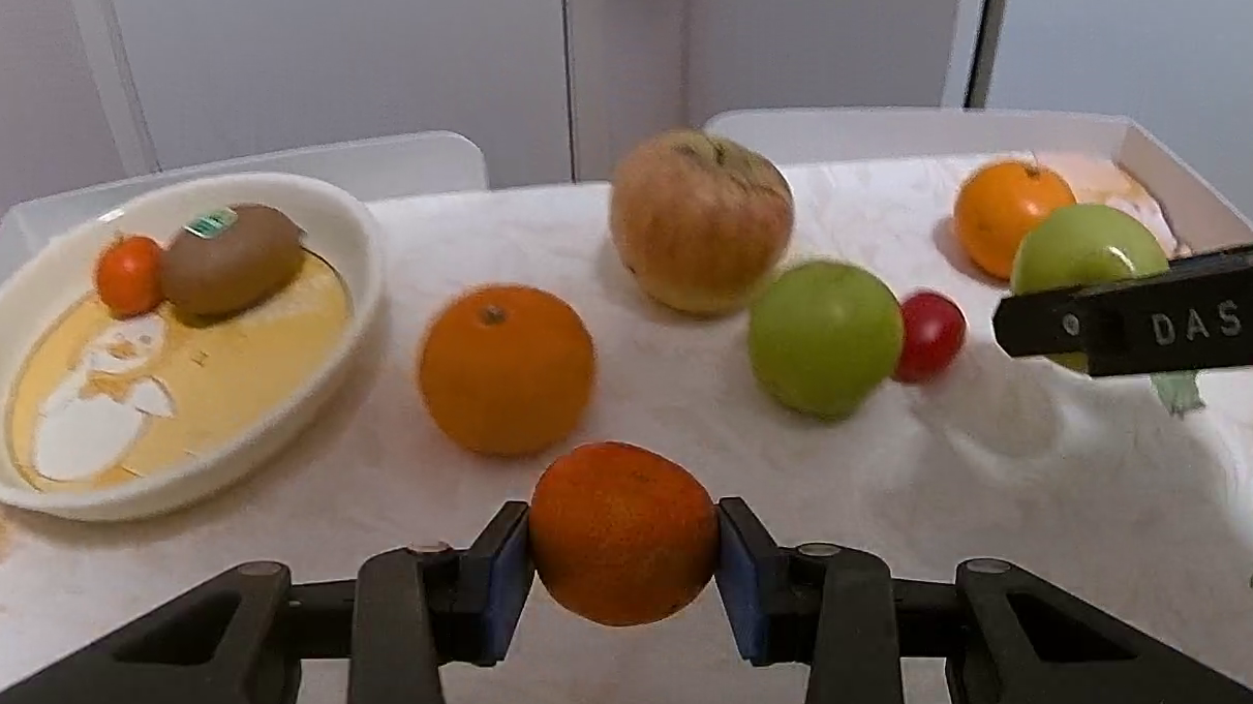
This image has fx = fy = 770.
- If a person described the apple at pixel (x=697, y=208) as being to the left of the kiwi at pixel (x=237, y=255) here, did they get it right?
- no
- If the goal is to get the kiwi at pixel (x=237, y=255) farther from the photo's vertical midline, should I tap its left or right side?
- right
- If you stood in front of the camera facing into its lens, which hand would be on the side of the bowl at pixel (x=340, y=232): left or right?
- right
